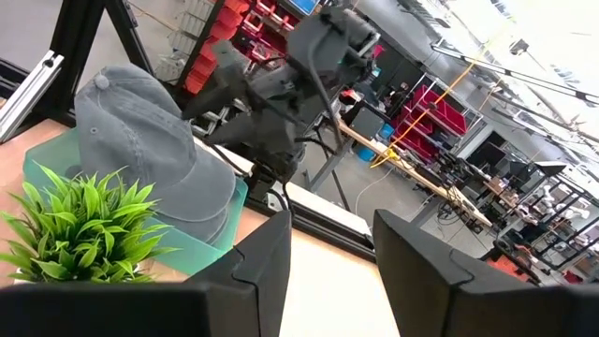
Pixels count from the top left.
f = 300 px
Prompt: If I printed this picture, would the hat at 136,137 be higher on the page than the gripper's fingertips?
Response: yes

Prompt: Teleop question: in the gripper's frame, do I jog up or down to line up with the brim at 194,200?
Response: down

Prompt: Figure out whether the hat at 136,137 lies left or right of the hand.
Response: left

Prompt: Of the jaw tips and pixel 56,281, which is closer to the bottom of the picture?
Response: pixel 56,281

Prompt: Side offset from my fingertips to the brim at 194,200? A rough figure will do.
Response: left by 15 cm

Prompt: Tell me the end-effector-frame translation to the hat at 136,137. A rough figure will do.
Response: left by 20 cm, down by 3 cm and forward by 24 cm

